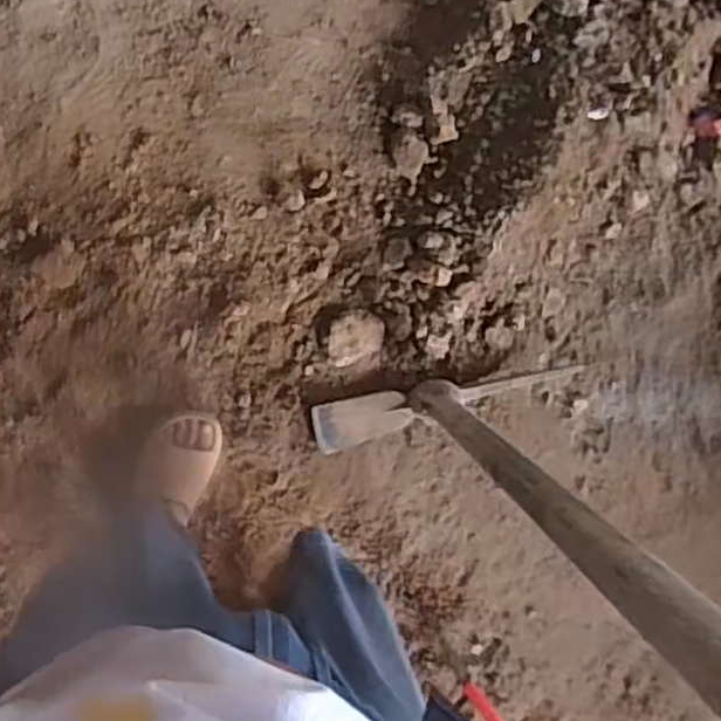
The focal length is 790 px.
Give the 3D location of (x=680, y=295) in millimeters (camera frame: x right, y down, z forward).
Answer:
(540, -125, 1504)

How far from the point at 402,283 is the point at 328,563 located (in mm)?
640

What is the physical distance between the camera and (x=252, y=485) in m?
1.385

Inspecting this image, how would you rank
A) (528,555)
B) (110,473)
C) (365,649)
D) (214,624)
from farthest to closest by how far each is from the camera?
(528,555) → (110,473) → (365,649) → (214,624)

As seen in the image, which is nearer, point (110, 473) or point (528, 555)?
point (110, 473)

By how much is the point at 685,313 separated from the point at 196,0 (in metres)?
1.032

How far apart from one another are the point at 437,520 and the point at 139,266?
678 millimetres

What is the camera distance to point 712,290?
1.512m

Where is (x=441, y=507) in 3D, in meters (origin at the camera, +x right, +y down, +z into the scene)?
(0.126, 0.246, 1.458)

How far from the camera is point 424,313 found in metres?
1.403

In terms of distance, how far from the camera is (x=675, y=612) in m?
0.585

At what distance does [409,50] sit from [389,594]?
3.100 ft

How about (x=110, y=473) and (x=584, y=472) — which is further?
(x=584, y=472)

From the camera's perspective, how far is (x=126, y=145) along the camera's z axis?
4.316 ft

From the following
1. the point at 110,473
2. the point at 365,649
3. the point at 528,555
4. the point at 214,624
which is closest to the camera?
the point at 214,624

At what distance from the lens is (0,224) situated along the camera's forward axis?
4.222 feet

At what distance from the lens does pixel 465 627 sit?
1454 millimetres

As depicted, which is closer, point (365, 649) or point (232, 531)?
point (365, 649)

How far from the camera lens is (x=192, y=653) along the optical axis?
1.349ft

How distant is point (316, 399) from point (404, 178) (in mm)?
414

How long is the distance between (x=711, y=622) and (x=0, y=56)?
1322 millimetres

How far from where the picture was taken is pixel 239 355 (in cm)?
137.1

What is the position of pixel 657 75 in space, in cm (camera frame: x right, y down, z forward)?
(48.8, -49.0, 140.7)
